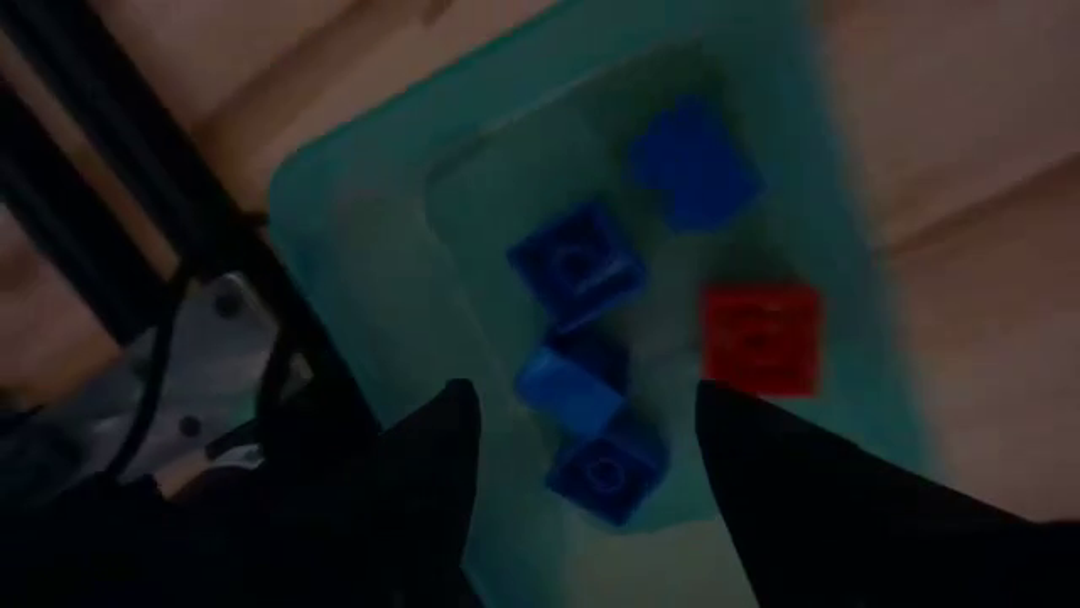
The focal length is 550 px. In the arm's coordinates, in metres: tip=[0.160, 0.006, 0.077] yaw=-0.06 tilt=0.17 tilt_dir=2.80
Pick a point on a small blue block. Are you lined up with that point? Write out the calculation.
Small blue block: at (571, 382)
Spot straight below the gripper: (609, 315)
Error right in the picture ~ -0.012 m
Error up in the picture ~ -0.024 m
Picture right, in the arm's axes = (cos(yaw), sin(yaw)) = (cos(-0.06), sin(-0.06)) = (0.998, -0.060)
Picture up, in the arm's axes = (-sin(yaw), cos(yaw)) = (0.060, 0.998)
Move = error right * picture right + error up * picture up = -0.012 * (0.998, -0.060) + (-0.024) * (0.060, 0.998) = (-0.013, -0.023) m
New position = tip + move = (0.160, 0.006) + (-0.013, -0.023) = (0.147, -0.017) m
Distance to move = sqrt((-0.013)**2 + (-0.023)**2) = 0.026 m
Lined up (within 0.02 m)? 0.026 >= 0.02, so no
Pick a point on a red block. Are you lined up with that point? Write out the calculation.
Red block: at (760, 320)
Spot straight below the gripper: (609, 315)
Error right in the picture ~ 0.045 m
Error up in the picture ~ -0.001 m
Picture right, in the arm's axes = (cos(yaw), sin(yaw)) = (cos(-0.06), sin(-0.06)) = (0.998, -0.060)
Picture up, in the arm's axes = (-sin(yaw), cos(yaw)) = (0.060, 0.998)
Move = error right * picture right + error up * picture up = 0.045 * (0.998, -0.060) + (-0.001) * (0.060, 0.998) = (0.045, -0.004) m
New position = tip + move = (0.160, 0.006) + (0.045, -0.004) = (0.205, 0.002) m
Distance to move = sqrt(0.045**2 + (-0.004)**2) = 0.045 m
Lined up (within 0.02 m)? 0.045 >= 0.02, so no
